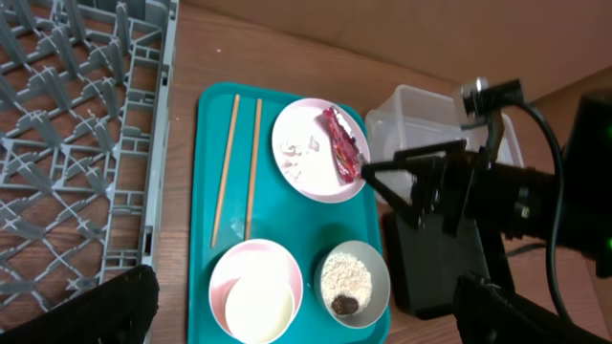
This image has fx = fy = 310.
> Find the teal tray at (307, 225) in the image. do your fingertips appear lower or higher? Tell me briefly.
In the image, the fingertips appear lower than the teal tray at (307, 225).
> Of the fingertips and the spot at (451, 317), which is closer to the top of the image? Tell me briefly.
The fingertips are closer to the top edge than the spot at (451, 317).
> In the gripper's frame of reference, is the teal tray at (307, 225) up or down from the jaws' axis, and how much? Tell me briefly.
Move the gripper 21.6 centimeters down.
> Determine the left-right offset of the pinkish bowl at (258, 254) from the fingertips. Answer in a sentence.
The lateral move that lines the hand up with the pinkish bowl is 6.3 centimeters left.
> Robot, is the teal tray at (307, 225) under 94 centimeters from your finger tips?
yep
